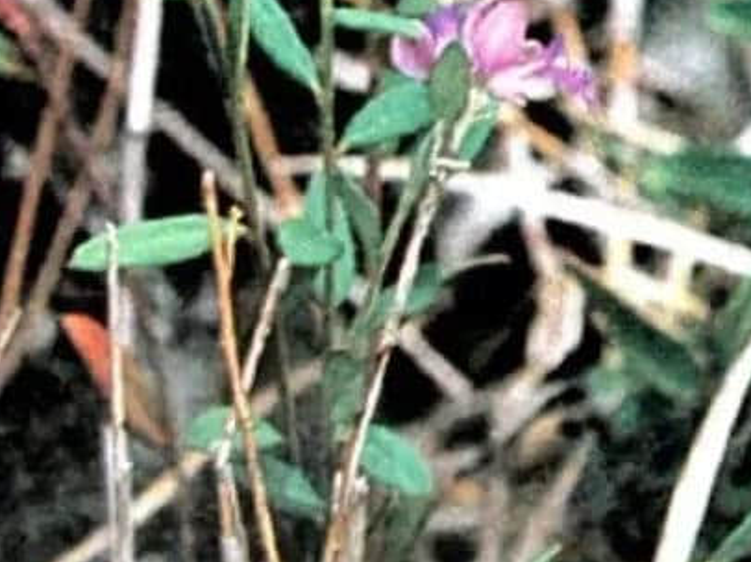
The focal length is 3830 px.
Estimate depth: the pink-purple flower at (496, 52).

around 31.4 centimeters

